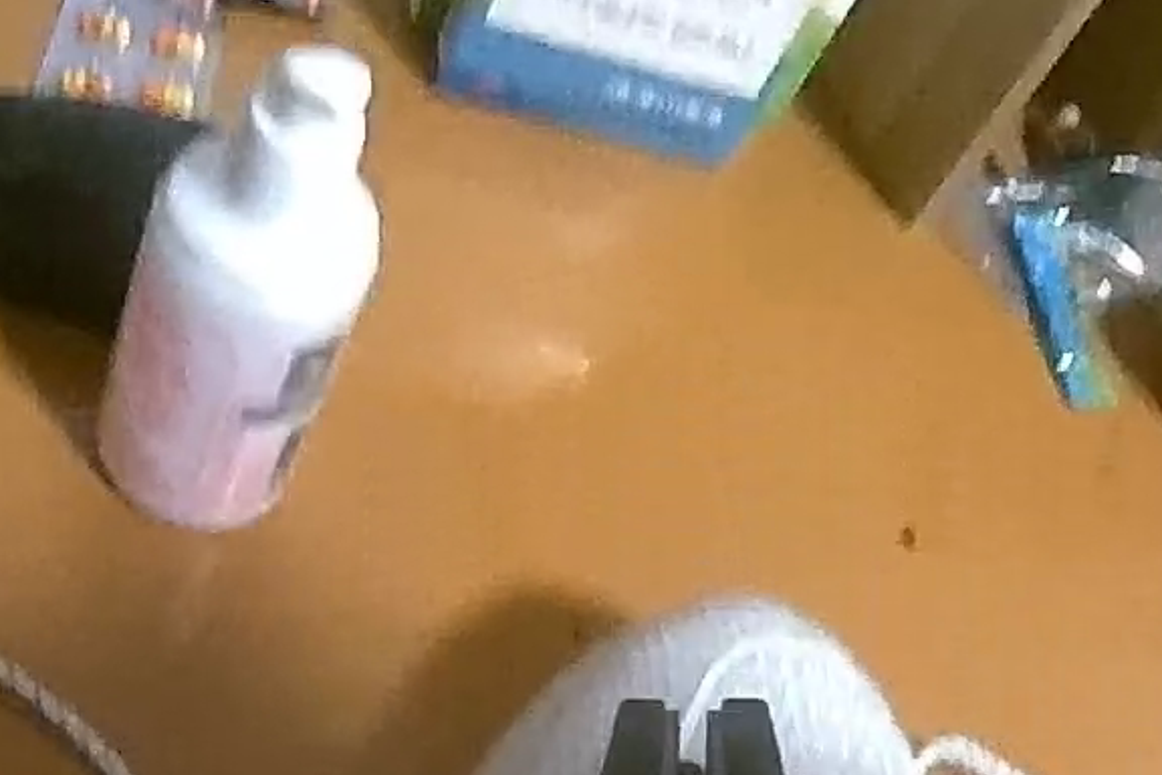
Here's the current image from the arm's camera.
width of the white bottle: 4 cm
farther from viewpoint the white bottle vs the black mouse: the black mouse
